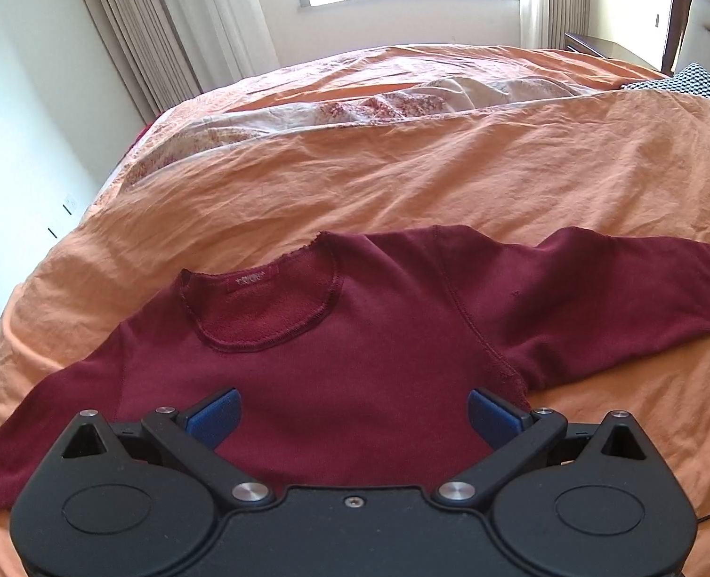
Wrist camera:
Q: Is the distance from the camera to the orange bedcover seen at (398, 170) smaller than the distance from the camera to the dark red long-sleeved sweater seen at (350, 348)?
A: No
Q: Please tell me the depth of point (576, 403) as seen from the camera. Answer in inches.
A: 9.3 inches
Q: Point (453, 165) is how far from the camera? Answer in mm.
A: 394 millimeters
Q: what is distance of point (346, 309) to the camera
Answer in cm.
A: 31.1 centimeters
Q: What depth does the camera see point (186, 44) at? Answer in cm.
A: 176.8 centimeters
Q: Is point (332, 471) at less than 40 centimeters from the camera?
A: Yes
